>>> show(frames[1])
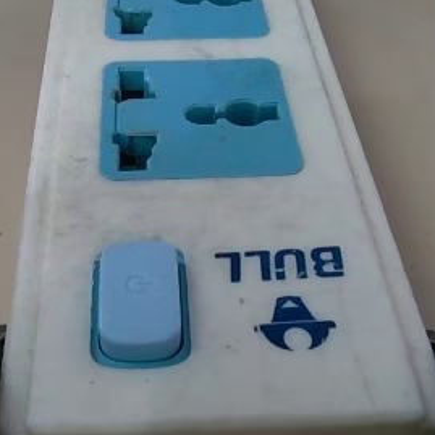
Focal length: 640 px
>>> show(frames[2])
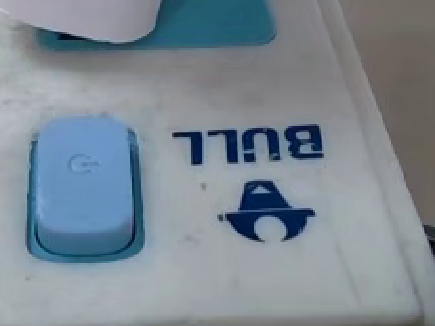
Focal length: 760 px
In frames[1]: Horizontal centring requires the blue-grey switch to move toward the right.
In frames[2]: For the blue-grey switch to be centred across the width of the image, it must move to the right.
